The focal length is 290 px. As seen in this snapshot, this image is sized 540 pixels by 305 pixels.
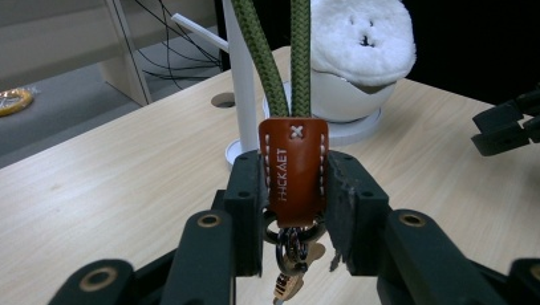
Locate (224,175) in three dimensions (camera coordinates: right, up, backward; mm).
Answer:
(-51, -26, -327)

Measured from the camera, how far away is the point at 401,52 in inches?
12.89

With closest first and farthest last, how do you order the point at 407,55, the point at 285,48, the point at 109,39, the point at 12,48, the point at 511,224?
the point at 511,224, the point at 407,55, the point at 285,48, the point at 12,48, the point at 109,39

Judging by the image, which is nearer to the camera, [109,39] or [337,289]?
[337,289]

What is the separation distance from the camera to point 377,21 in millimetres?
334

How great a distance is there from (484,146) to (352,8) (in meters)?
0.202

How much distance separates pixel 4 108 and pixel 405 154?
6.951ft

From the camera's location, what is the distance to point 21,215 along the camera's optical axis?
0.952 feet

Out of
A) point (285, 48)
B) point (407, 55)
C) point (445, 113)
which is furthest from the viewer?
point (285, 48)

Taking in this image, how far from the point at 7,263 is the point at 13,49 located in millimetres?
1347

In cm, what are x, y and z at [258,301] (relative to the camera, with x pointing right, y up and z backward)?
(-0.9, -11.6, -22.2)

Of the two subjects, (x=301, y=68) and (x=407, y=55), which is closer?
(x=301, y=68)

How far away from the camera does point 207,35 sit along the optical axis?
247mm

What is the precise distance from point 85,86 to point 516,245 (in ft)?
7.354

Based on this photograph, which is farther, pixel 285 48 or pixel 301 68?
pixel 285 48

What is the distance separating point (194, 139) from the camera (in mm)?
380

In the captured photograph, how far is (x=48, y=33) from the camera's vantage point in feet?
4.040

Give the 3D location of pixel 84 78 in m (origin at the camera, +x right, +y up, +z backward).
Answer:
(-1.281, 0.508, -1.985)

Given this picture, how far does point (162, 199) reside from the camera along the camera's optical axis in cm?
30.2

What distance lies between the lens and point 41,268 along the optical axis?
246 millimetres

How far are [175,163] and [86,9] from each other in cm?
134.0

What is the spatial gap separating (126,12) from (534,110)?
5.184 ft

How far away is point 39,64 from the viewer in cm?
126.0
